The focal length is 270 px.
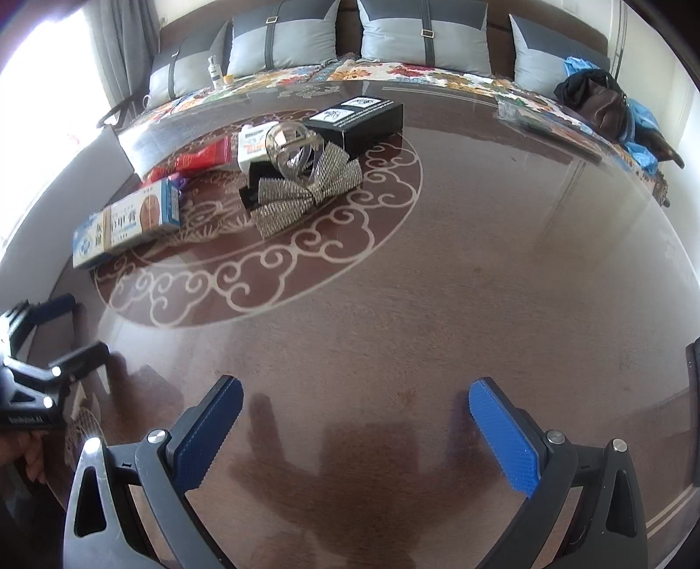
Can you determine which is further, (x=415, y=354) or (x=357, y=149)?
(x=357, y=149)

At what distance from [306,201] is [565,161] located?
0.332 metres

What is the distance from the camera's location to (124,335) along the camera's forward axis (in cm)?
13.9

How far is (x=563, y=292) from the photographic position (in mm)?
139

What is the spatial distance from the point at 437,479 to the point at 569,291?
144 mm

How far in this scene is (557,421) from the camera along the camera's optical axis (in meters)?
0.101

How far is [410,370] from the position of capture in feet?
0.403

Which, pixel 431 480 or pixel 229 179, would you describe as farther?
pixel 229 179

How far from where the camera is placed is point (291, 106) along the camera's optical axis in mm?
319

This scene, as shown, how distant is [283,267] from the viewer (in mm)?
158

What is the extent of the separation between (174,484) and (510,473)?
101 mm

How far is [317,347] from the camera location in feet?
0.430

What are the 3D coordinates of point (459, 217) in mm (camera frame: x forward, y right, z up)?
(173, 74, 58)

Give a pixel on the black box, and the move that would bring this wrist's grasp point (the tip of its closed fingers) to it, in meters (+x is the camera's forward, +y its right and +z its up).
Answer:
(359, 116), offset (0.070, 0.003, 0.199)

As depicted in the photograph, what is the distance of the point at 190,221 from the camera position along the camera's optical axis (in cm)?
19.1

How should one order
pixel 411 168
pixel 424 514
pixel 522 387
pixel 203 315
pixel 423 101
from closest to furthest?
pixel 424 514, pixel 522 387, pixel 203 315, pixel 411 168, pixel 423 101

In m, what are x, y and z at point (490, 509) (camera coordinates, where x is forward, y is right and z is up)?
(0.084, 0.063, -0.096)

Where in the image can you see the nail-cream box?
(127, 218)

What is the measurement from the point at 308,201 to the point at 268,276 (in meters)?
0.057

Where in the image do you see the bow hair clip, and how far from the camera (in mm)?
[302, 187], 163 mm
